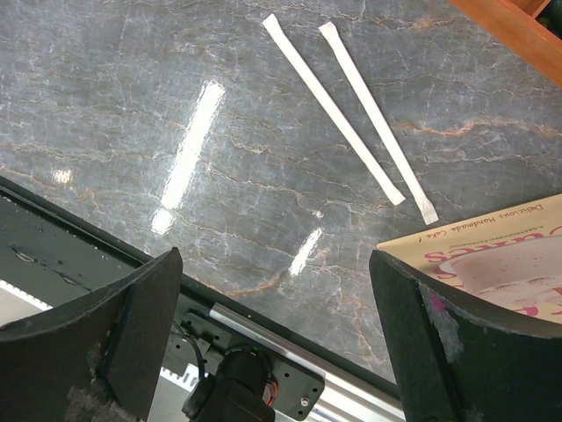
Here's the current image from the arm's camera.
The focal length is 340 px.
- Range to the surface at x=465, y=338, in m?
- Roughly 0.075m.
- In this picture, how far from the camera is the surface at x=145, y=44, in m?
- Roughly 0.382m.
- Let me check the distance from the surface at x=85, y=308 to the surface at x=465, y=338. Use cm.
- Roughly 9.1cm.
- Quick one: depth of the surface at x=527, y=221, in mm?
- Roughly 326mm.
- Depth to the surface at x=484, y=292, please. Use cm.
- Roughly 24.4cm.
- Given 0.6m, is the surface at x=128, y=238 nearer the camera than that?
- Yes.
